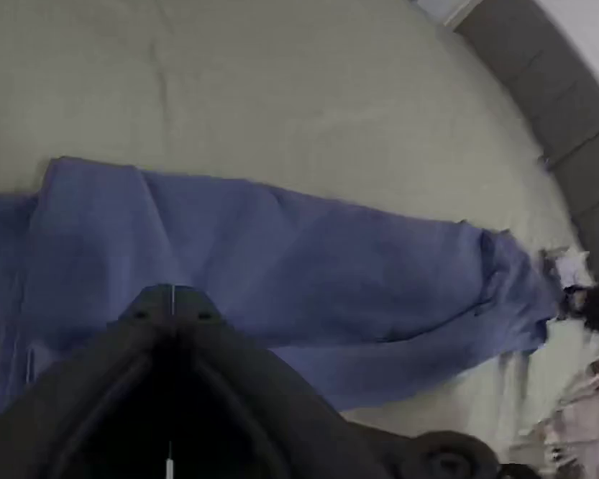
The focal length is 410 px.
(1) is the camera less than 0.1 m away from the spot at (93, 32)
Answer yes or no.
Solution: no
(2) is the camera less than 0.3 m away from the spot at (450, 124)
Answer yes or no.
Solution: no
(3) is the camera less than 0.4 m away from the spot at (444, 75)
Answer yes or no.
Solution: no
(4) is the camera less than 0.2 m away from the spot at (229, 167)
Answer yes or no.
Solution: no
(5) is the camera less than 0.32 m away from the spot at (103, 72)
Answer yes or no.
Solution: yes
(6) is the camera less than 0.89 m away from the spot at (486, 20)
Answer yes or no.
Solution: no
